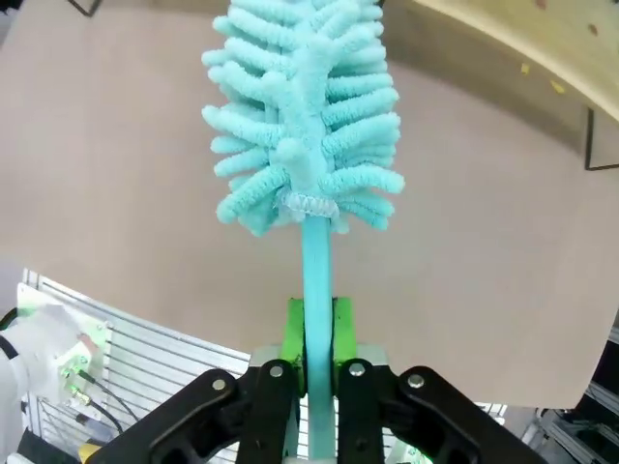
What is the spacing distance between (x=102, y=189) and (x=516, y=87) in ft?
1.949

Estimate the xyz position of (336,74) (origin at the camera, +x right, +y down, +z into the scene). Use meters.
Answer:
(0.009, -0.054, 0.106)

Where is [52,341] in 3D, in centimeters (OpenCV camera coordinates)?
(-44.9, 18.1, 47.5)

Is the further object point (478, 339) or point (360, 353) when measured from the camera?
point (478, 339)

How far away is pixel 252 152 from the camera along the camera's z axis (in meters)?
0.114

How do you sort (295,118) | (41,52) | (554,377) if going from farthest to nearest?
(554,377)
(41,52)
(295,118)

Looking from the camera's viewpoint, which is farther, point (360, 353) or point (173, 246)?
point (173, 246)

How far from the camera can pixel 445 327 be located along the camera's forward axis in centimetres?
43.2

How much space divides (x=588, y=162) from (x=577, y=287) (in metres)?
0.200

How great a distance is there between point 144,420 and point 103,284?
0.406m

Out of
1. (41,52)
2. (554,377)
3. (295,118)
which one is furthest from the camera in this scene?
(554,377)

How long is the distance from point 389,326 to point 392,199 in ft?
0.526

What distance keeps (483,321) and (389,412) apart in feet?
1.347

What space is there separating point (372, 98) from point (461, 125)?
1.212 ft

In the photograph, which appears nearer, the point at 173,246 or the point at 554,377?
the point at 173,246

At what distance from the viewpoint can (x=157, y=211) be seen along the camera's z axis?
16.09 inches

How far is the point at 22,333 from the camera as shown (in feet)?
1.389

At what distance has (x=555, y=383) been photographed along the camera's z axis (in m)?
0.447

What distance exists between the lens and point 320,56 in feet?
0.308

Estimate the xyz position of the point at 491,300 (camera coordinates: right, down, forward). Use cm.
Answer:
(25.2, 8.5, 43.0)

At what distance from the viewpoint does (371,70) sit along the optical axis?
0.106 m

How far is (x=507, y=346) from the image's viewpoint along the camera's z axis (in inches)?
17.22

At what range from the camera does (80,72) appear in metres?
0.387
